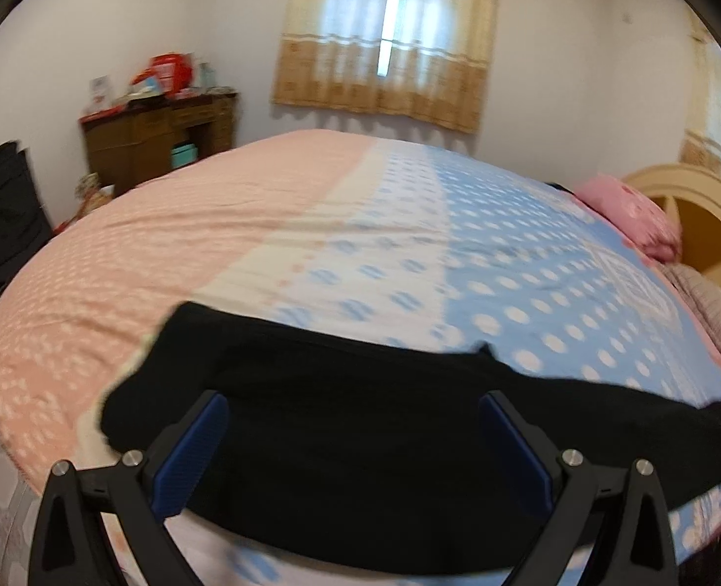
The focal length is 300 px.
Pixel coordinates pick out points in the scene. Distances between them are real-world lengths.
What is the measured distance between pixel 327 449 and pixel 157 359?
0.12 meters

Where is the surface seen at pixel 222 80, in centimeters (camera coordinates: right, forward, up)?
(-112.6, 186.6, 179.5)

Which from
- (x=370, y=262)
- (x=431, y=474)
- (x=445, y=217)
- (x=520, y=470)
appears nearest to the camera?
(x=520, y=470)

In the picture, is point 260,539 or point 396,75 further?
point 396,75

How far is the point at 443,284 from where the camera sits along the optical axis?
13.51 inches

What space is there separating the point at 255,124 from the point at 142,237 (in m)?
2.29

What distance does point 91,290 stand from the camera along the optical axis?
0.22 meters

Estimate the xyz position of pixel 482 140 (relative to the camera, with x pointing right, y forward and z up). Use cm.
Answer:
(92.0, 194.4, 115.6)

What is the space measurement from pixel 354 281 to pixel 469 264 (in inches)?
6.91

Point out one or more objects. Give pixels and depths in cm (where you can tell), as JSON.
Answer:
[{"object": "sheet", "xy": [212, 247], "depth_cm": 32.2}, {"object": "curtained window", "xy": [385, 51]}, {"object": "wooden desk", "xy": [162, 135], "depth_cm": 131.9}, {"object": "cream headboard", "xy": [705, 208]}]

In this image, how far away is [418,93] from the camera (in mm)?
1788

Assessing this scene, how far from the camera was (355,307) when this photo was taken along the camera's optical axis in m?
0.28

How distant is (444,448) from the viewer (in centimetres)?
17.4

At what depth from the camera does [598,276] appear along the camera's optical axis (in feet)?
1.56

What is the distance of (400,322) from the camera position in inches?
10.97

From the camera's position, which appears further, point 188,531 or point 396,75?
point 396,75

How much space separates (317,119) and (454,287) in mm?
2208

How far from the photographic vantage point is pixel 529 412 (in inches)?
7.91
